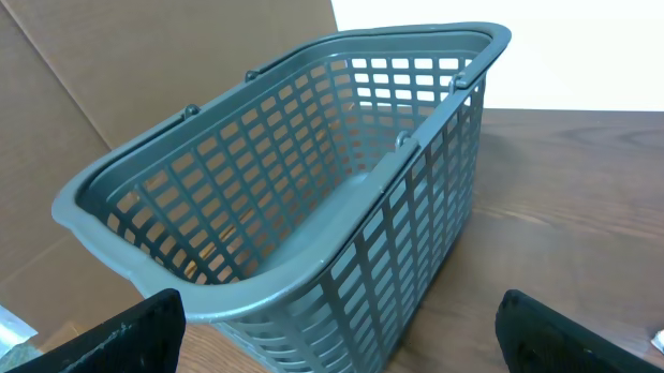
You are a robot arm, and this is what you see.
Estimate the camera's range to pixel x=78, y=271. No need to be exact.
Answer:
Roughly 48 centimetres
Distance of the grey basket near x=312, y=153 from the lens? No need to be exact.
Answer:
Roughly 60 centimetres
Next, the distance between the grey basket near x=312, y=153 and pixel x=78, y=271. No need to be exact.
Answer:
Roughly 38 centimetres
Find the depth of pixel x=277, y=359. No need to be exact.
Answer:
Roughly 27 centimetres
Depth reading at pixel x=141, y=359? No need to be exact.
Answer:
Roughly 8 centimetres
